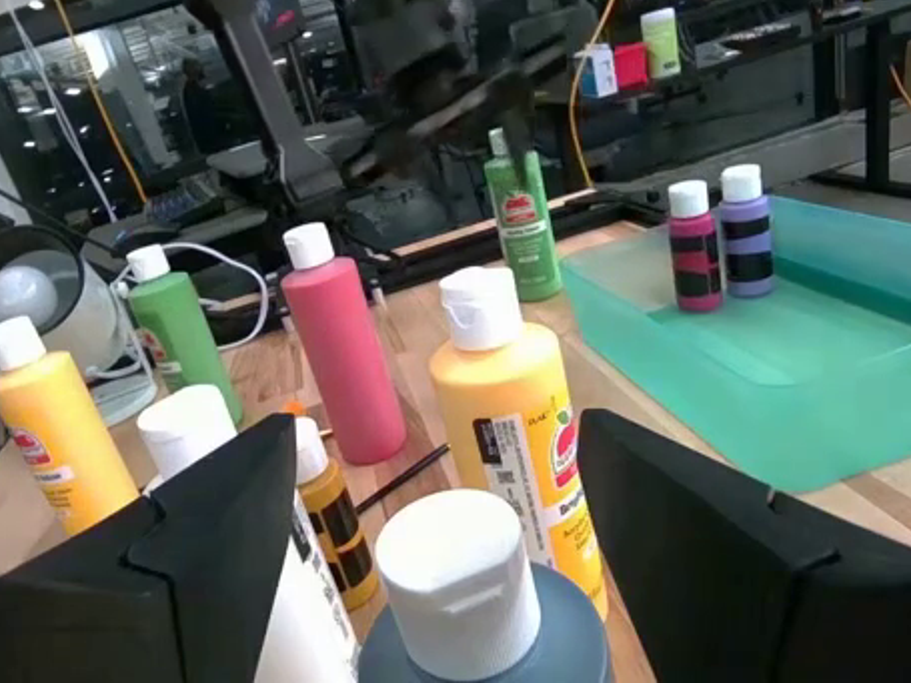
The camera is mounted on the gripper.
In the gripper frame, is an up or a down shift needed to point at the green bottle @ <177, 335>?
down
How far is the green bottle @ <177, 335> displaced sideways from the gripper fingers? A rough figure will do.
left by 7 inches
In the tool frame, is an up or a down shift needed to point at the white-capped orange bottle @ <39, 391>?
down
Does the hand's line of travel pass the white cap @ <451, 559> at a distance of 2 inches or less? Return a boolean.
true
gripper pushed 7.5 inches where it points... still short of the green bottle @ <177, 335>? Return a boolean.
true
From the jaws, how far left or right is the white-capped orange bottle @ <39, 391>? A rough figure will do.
left by 8 inches
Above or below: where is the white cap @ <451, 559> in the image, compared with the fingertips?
below
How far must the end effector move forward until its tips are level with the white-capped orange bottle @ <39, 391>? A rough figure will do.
9 inches
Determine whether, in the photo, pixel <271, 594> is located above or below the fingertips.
below
